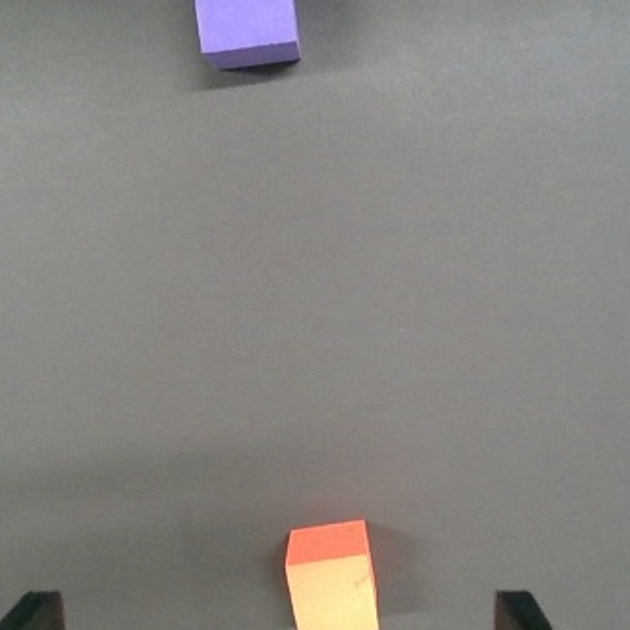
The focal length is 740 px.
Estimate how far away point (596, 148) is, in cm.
52.6
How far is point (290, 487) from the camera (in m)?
0.589
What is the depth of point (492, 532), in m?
0.591
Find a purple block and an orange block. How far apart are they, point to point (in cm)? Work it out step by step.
Purple block: pixel (246, 0), depth ≈ 46.3 cm
Orange block: pixel (332, 581), depth ≈ 54.3 cm
Offset across the image ≈ 39.7 cm
Depth offset = 54.3 - 46.3 = 8.0 cm
Straight-line distance = √(offset across the image² + depth offset²) = √(39.7² + 8.0²) = 40.5 cm
